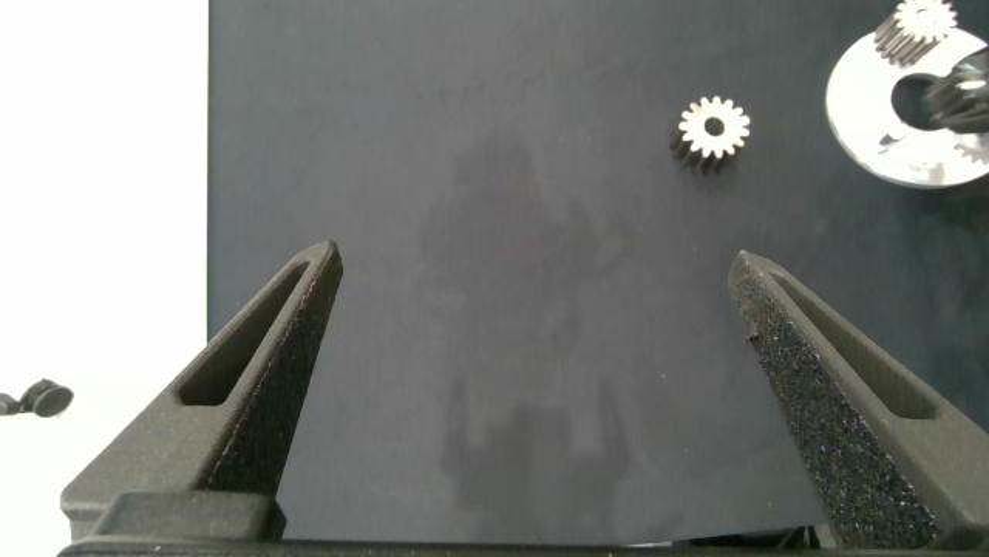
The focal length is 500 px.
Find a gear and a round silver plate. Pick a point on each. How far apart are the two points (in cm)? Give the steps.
Gear: pixel (713, 132), depth ≈ 38.6 cm
Round silver plate: pixel (935, 160), depth ≈ 37.7 cm
Offset in the image plane ≈ 16.8 cm
Depth offset = 38.6 − 37.7 = 0.9 cm
Total distance = √(offset in the image plane² + depth offset²) = √(16.8² + 0.9²) = 16.8 cm
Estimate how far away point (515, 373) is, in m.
0.38
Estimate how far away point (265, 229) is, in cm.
41.6
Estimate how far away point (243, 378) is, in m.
0.08
